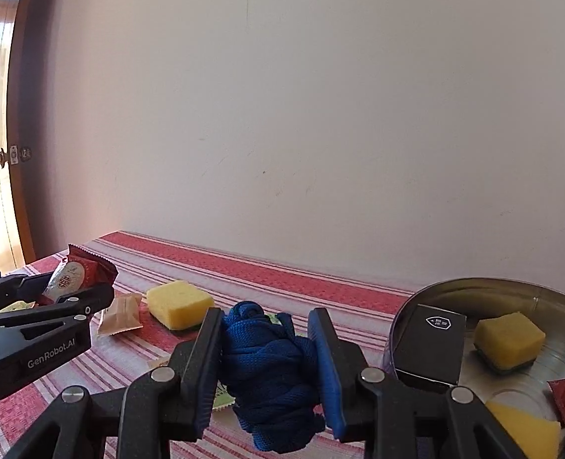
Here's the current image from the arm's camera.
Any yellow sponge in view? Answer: yep
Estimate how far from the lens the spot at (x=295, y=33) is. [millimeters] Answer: 373
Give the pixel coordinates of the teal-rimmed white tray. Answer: not in frame
